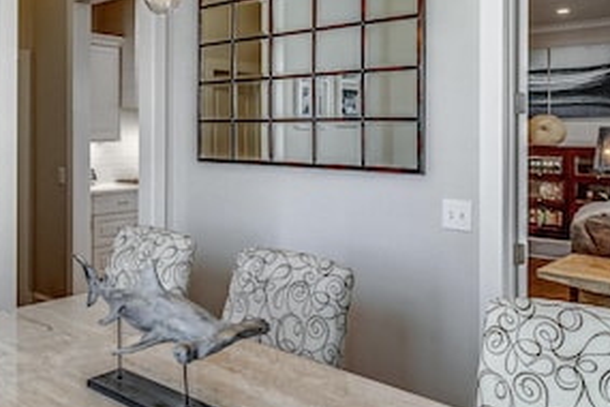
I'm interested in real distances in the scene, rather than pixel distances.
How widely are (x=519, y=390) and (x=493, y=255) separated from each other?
0.88 meters

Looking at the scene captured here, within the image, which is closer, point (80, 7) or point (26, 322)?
point (26, 322)

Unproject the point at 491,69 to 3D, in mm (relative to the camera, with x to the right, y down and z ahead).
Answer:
(642, -485, 2273)

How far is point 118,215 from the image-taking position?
15.0 feet

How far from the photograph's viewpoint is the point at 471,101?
234cm

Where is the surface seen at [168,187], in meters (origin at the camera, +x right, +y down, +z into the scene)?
(-0.77, -0.09, 3.32)

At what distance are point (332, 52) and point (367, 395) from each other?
5.25 feet

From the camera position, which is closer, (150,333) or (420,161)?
(150,333)

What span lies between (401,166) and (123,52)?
3117mm

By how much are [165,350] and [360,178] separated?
1218 mm

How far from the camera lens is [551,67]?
7449 millimetres

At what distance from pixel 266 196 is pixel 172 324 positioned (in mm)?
1655

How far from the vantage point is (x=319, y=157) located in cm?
275

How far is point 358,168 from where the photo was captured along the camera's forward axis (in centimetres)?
262

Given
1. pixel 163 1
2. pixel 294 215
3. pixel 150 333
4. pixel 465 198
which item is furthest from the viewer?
pixel 294 215

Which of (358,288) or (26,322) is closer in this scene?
(26,322)

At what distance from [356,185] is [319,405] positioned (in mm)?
1335

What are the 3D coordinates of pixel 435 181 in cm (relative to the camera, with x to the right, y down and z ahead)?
(48, -10, 245)

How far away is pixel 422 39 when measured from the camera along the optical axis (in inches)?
95.0

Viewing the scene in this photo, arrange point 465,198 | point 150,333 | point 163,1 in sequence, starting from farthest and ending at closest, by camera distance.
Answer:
point 465,198
point 163,1
point 150,333

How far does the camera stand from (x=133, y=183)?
5.06 m

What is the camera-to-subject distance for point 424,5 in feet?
7.88

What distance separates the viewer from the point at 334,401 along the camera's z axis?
1479 mm
